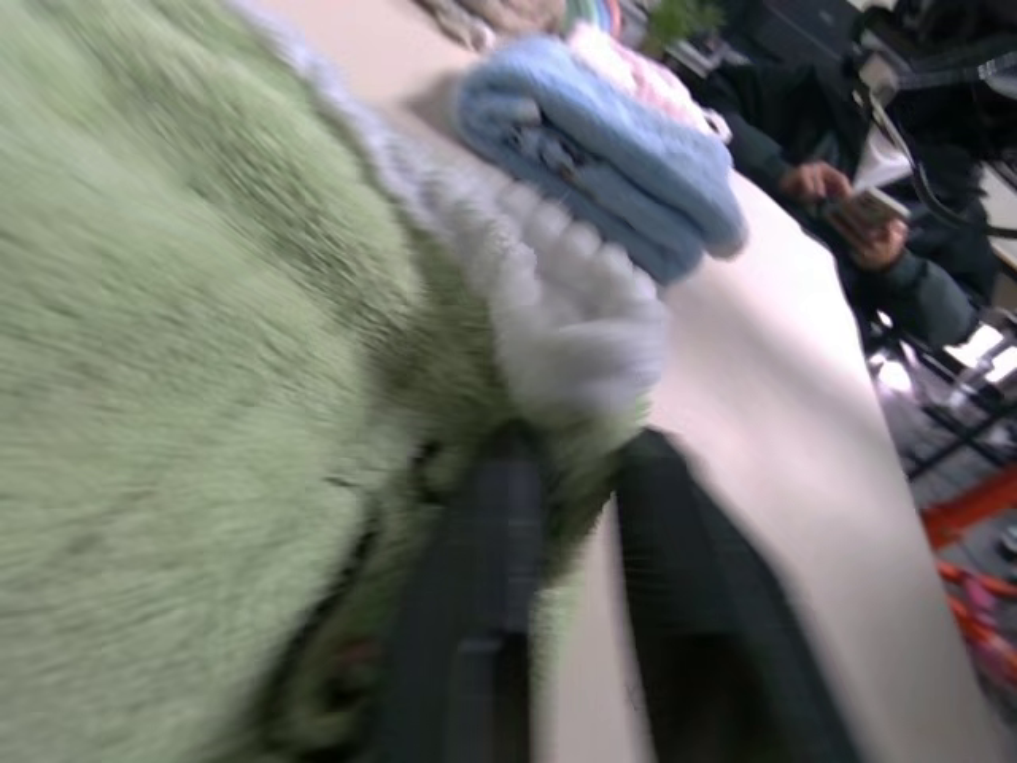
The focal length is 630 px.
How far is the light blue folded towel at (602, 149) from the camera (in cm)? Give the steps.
Physical size ≈ 14.8 cm
Opposite edges: (480, 62), (740, 247)
Apparent size = sqrt((740 - 480)^2 + (247 - 62)^2) = 319 px
Depth = focal length * physical size / apparent size = 630 * 14.8 / 319 = 29.2 cm
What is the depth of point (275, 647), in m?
0.072
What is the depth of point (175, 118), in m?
0.103
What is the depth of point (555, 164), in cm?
28.9
